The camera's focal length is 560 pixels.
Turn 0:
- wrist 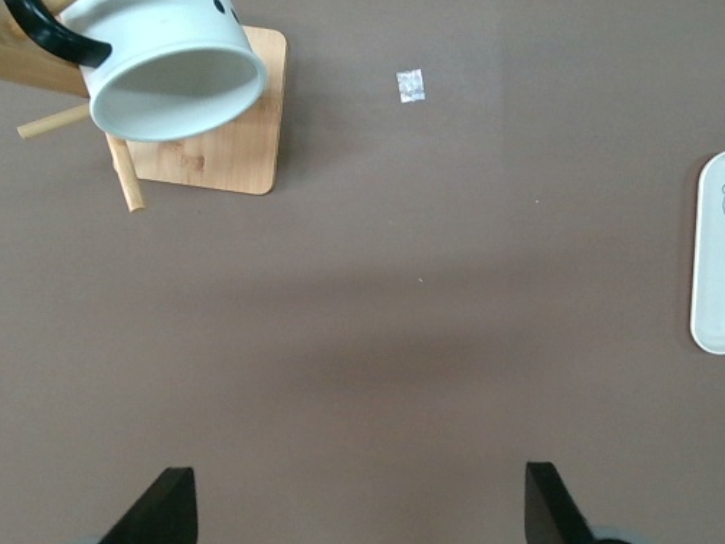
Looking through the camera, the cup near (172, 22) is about 28cm away.
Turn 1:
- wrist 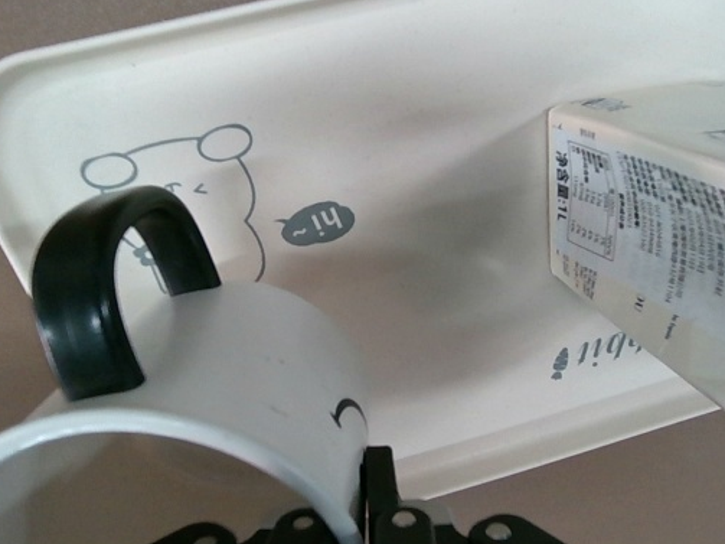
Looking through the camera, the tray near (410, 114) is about 21cm away.
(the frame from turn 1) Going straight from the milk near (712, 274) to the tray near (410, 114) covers 12cm.
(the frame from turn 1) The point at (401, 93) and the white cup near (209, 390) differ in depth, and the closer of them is the white cup near (209, 390).
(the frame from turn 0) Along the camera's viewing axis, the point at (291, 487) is 65cm out.
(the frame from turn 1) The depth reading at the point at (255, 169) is 21cm.
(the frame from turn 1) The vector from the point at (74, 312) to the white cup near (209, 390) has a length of 3cm.
